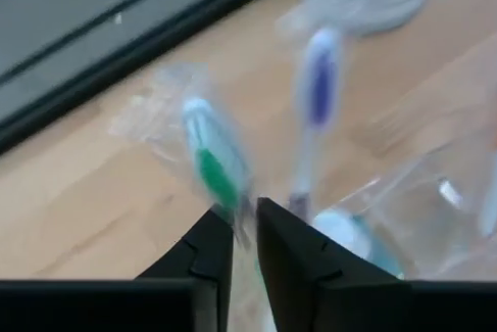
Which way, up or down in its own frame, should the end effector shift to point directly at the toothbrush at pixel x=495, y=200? Move the gripper down.
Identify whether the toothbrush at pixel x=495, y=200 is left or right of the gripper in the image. The toothbrush at pixel x=495, y=200? right.
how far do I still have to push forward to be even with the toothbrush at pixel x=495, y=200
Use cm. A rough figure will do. Approx. 10 centimeters.
